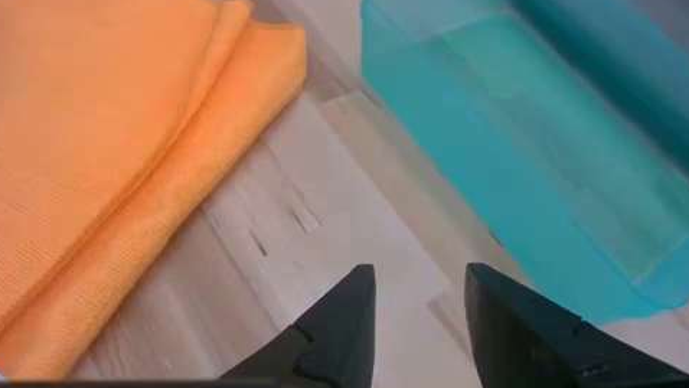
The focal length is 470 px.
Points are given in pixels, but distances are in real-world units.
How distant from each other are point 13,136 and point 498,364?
0.30 m

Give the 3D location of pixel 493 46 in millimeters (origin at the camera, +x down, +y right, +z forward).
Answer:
(-123, 125, 385)

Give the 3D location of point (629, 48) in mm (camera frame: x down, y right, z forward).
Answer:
(-112, 219, 345)

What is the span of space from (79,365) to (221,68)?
0.614 feet

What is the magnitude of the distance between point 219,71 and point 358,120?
95 mm

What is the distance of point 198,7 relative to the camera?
1.154 feet

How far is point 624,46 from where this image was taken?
34.7 centimetres

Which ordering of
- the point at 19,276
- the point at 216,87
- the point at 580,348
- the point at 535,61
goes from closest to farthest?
1. the point at 580,348
2. the point at 19,276
3. the point at 216,87
4. the point at 535,61

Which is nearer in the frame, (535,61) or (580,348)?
(580,348)

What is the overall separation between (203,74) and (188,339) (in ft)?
0.53

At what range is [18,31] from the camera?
316 millimetres

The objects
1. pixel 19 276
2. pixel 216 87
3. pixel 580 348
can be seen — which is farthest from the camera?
pixel 216 87

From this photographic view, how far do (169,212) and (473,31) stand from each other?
11.18 inches

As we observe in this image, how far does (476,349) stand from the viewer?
94 millimetres

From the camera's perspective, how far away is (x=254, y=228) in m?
0.27

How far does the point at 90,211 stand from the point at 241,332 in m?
0.10

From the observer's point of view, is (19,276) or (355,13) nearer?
(19,276)

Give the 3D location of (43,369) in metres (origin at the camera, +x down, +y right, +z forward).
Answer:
(0.079, -0.135, 0.218)

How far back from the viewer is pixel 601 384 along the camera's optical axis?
0.05 m

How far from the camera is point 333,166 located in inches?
11.82

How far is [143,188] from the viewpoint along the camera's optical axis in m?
0.27

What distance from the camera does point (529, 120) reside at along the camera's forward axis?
0.35 meters
